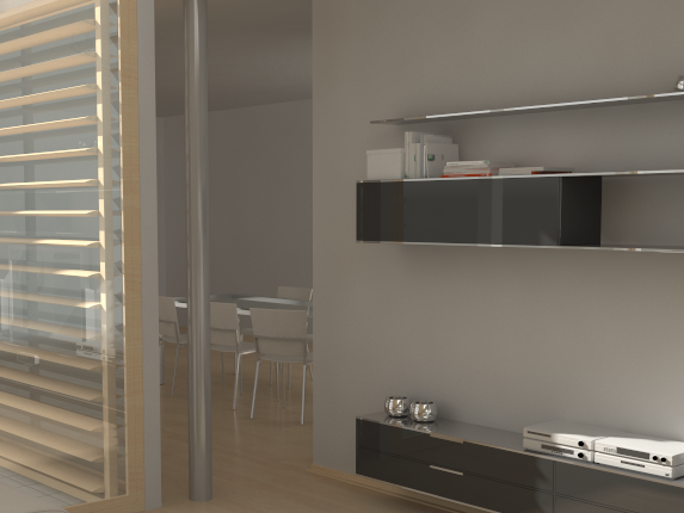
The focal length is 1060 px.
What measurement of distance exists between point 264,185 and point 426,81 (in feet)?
22.8

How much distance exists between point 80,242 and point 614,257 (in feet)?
7.94

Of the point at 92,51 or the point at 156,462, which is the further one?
the point at 156,462

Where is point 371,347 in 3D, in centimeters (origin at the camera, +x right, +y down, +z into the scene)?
(16, 49, 575)

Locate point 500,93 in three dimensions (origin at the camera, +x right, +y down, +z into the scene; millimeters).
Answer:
(736, -760, 5094)

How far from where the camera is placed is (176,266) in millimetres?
13581

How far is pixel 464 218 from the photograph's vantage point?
488 cm

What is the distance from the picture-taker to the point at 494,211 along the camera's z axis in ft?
15.6

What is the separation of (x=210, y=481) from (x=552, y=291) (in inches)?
78.8

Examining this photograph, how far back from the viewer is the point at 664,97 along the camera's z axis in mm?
4322

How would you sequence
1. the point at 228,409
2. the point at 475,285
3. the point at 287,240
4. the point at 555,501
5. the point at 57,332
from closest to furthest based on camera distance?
1. the point at 555,501
2. the point at 57,332
3. the point at 475,285
4. the point at 228,409
5. the point at 287,240

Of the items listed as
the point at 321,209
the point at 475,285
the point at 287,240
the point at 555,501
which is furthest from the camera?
the point at 287,240

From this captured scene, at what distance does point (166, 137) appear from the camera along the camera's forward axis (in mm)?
13625

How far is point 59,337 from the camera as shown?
192 inches

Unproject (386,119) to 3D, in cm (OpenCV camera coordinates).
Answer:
(21, -68, 535)

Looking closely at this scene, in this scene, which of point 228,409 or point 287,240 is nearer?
point 228,409

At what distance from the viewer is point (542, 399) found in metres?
4.97

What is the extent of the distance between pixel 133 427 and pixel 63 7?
2.05 metres

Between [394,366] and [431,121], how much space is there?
51.1 inches

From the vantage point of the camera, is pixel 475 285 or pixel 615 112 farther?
pixel 475 285

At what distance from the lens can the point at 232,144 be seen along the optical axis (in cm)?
1265

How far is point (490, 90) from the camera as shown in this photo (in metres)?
5.14

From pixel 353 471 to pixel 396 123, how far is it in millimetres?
1932
